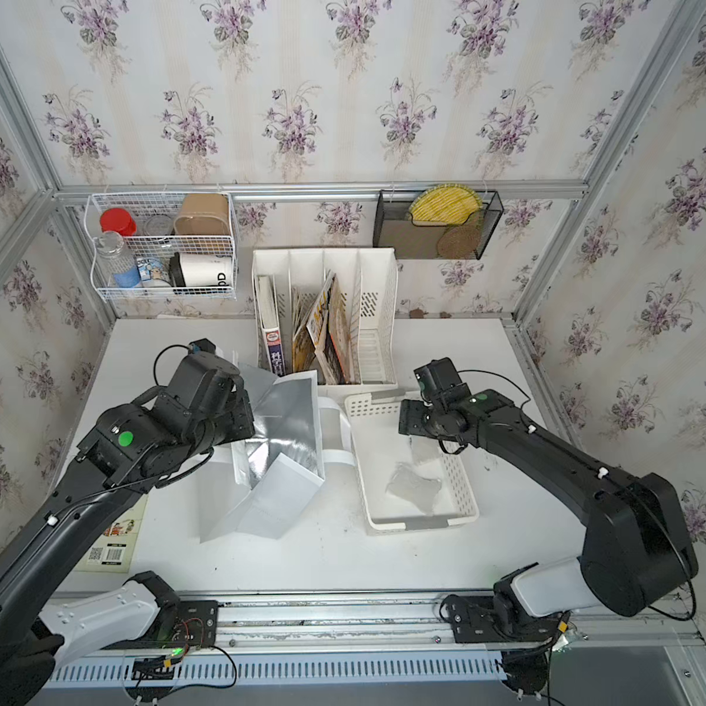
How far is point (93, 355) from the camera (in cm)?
119.5
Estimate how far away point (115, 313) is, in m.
1.237
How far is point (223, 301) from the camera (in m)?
1.232
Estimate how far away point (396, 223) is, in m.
0.941
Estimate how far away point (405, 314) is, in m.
1.272
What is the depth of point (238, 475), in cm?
59.6
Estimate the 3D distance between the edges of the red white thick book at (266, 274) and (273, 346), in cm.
19.1
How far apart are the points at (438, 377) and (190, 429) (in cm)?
40.1
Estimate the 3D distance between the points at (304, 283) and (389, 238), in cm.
22.1
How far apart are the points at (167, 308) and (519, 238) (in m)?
0.968
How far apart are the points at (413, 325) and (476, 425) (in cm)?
66.0
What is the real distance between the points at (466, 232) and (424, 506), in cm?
60.3
